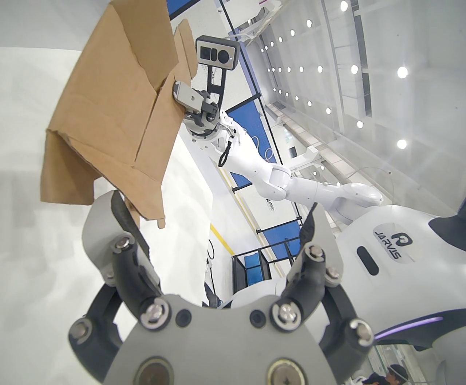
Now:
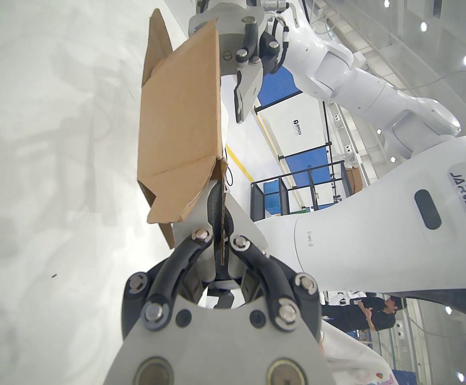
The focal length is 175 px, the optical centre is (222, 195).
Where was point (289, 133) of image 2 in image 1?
[264, 209]
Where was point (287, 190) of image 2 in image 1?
[268, 263]
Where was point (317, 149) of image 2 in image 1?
[290, 223]
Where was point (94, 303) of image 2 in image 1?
hidden
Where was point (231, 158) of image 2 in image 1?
[213, 232]
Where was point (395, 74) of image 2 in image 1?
[343, 161]
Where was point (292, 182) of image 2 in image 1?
[272, 254]
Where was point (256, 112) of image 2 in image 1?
[233, 192]
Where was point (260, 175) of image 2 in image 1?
[241, 248]
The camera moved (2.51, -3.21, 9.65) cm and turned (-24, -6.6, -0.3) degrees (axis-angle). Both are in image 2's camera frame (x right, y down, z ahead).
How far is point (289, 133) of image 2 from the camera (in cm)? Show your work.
Same point in image 1: (264, 209)
Lens distortion: small
Without the rotation = (264, 209) rotated by (24, 6.6, 0.3) degrees = (290, 133)
Shift in x = 290 − 289 = 1 px, too small to triangulate
Depth by eye ≈ 355.4 cm
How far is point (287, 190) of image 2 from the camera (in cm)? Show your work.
Same point in image 1: (268, 263)
Lens distortion: small
Without the rotation = (268, 263) rotated by (24, 6.6, 0.3) degrees = (286, 188)
Shift in y = 188 − 190 = -2 px, too small to triangulate
Depth by eye ≈ 235.5 cm
